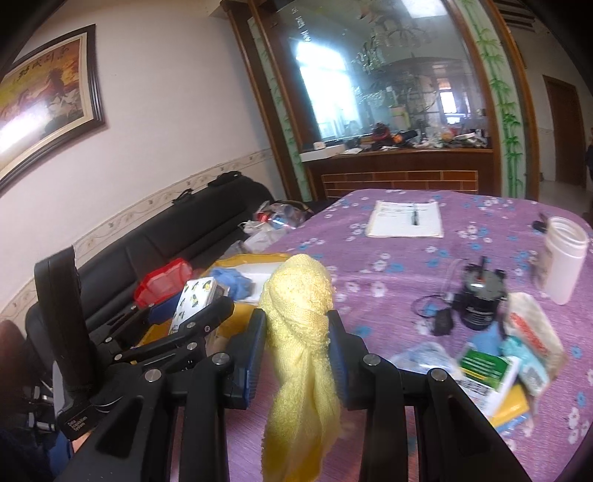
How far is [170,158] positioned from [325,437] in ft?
5.254

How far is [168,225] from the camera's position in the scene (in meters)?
1.128

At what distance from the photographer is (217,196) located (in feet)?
4.423

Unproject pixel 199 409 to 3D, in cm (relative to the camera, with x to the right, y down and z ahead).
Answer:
(-2.7, 4.4, 5.1)

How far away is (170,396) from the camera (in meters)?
0.061

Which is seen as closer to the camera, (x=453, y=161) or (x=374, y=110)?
(x=453, y=161)

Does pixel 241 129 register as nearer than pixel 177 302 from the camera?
No

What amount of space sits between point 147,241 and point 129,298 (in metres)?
0.317

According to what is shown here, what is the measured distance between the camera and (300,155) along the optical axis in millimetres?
1421

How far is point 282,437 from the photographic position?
0.074 meters

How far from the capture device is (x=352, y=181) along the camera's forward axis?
4.300 feet

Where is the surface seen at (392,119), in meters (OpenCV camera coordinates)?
(0.600, -0.823, 1.096)

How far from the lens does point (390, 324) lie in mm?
268

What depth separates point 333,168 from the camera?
1.363 meters

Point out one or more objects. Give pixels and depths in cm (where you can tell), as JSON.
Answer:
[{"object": "pen", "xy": [416, 218], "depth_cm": 48.1}, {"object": "white jar", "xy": [565, 256]}, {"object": "tissue pack", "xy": [195, 300], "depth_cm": 18.3}, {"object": "bunched yellow cloth", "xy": [300, 334], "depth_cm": 10.8}, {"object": "black sofa", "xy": [167, 237], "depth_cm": 110.9}]

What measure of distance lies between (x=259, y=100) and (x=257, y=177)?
644 millimetres

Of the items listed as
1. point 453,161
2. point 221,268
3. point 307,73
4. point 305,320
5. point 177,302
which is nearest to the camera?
point 305,320

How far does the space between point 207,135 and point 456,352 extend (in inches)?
69.59
